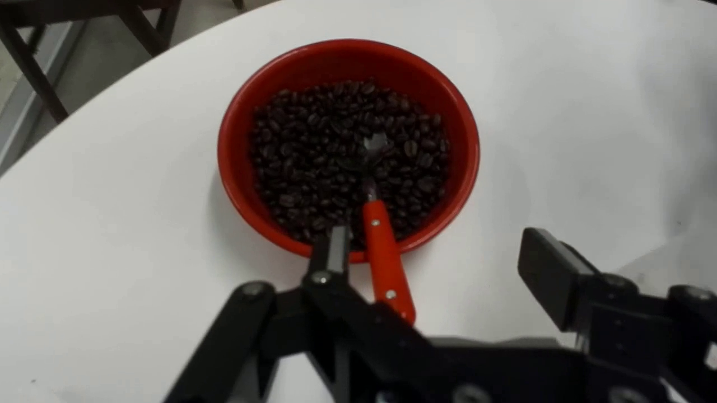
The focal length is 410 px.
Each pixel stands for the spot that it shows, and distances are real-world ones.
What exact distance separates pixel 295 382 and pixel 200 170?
0.168m

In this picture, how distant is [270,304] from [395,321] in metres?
0.034

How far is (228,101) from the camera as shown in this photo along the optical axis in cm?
33.9

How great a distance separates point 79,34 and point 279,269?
141.2cm

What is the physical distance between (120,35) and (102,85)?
201mm

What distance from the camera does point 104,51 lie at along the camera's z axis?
4.125ft

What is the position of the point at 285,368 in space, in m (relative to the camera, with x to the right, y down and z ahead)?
(-0.045, 0.105, 0.259)

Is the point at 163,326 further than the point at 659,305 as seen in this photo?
Yes

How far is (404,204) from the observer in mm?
275

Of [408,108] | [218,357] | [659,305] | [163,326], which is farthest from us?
[408,108]

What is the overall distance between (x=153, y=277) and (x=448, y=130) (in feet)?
0.733

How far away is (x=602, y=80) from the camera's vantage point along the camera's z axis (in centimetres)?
35.2

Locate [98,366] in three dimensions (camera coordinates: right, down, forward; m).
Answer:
(-0.161, 0.103, 0.257)

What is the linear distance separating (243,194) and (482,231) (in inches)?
6.62

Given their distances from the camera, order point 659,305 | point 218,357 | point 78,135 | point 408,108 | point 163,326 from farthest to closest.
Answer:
1. point 78,135
2. point 408,108
3. point 163,326
4. point 659,305
5. point 218,357

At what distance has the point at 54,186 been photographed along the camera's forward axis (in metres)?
0.303

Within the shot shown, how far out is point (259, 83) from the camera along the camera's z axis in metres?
0.282

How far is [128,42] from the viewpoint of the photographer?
1273 millimetres

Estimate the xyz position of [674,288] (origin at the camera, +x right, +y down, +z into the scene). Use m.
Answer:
(0.092, 0.025, 0.120)

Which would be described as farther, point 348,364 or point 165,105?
point 165,105

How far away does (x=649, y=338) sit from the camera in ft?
0.304

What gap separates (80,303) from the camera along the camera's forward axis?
271mm

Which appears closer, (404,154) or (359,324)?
(359,324)
